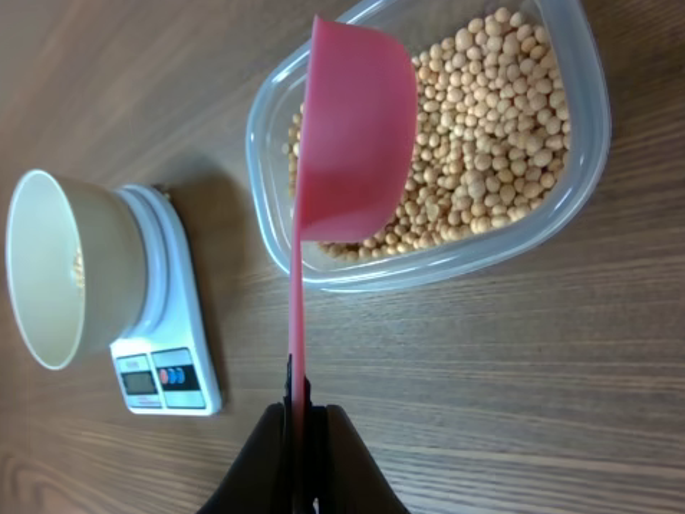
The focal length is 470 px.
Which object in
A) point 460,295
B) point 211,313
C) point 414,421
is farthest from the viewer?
point 211,313

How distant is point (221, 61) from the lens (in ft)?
1.199

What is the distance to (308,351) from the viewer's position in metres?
0.329

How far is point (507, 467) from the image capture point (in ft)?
0.815

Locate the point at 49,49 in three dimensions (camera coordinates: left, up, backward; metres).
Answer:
(0.379, 0.269, -0.570)

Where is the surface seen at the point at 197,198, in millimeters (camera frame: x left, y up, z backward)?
(126, 50, -396)

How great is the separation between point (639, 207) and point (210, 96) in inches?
12.22

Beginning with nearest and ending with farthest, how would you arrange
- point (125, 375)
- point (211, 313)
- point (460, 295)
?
point (460, 295), point (211, 313), point (125, 375)

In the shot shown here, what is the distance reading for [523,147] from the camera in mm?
198

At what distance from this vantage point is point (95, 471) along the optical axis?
56.9 cm

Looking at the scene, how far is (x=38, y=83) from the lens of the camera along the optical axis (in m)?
0.602

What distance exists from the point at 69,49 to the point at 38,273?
28.9cm

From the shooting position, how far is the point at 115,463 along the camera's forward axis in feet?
1.743

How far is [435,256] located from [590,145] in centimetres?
6.5

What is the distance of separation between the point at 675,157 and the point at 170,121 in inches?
14.72

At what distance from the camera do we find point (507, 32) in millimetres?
200

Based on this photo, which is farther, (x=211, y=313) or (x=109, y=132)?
(x=109, y=132)

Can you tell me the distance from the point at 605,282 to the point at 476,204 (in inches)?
2.71

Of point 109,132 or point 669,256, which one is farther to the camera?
point 109,132

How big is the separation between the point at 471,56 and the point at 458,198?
0.063 meters

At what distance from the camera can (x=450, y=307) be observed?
0.859 ft

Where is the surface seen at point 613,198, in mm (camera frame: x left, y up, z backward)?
(-119, 26, -213)
